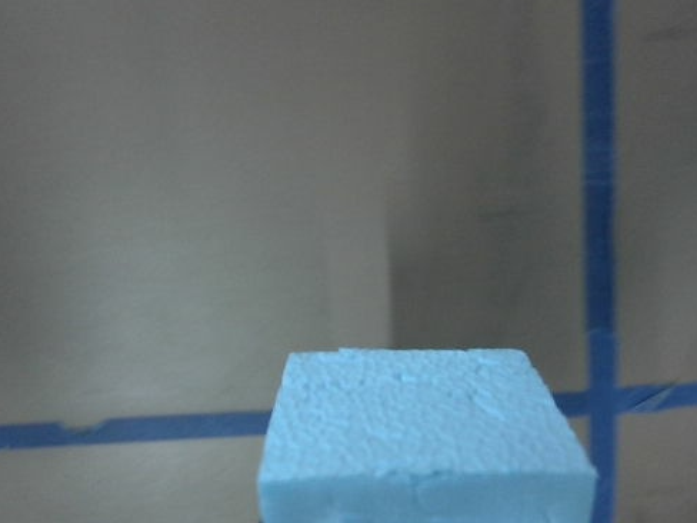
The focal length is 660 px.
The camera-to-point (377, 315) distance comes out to 22.2 centimeters.
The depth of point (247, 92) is 20.7 centimeters.
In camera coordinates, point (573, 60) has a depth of 20.1 centimeters.
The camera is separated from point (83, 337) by 22.9 centimeters.
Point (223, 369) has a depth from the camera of 22.9 centimeters.
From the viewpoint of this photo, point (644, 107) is 20.3 centimeters away.
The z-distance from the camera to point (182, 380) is 23.1 centimeters.
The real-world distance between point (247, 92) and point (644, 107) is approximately 12.2 centimeters.
